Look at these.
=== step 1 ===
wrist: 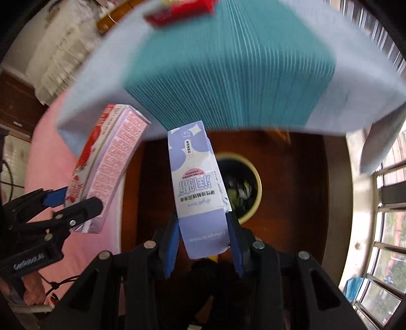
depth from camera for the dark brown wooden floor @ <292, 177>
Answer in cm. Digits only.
66.3

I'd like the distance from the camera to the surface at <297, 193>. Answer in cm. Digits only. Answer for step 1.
64.3

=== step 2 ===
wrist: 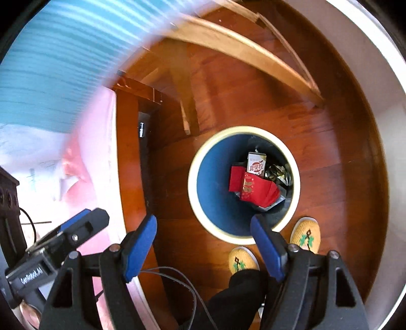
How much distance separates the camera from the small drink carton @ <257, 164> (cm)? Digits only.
41.7

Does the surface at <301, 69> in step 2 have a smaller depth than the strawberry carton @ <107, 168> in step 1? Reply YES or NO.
NO

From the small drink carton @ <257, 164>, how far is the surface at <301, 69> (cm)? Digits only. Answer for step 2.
30.8

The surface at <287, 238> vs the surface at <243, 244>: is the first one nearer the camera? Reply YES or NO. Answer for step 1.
NO

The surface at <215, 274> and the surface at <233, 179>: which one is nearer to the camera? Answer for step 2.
surface at <233, 179>

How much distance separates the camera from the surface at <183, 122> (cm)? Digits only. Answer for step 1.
20.2

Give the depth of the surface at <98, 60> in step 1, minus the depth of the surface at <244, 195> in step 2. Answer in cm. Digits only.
-25.2

